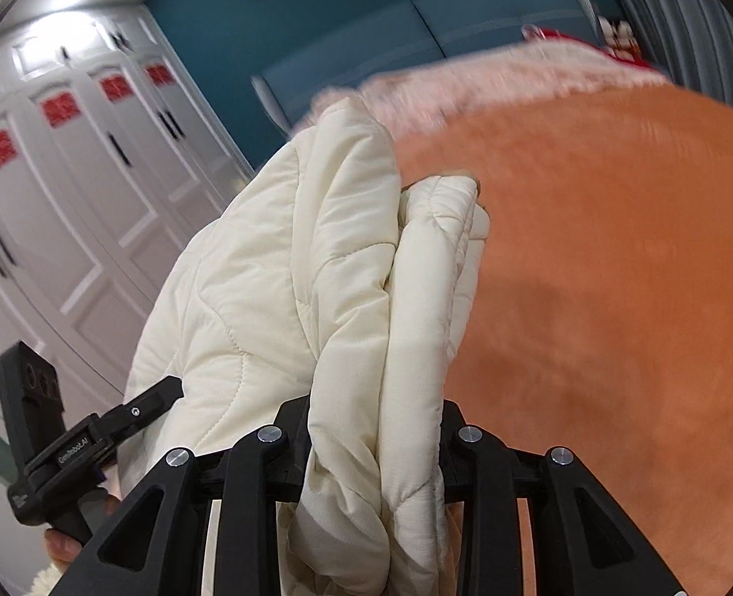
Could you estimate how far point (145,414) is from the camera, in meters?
About 0.141 m
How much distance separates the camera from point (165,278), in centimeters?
About 120.6 cm
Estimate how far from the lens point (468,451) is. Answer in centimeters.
About 7.6 cm
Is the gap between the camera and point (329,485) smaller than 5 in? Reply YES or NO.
YES
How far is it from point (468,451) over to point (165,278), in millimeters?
About 1483 mm
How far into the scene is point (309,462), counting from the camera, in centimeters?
About 7.7 cm
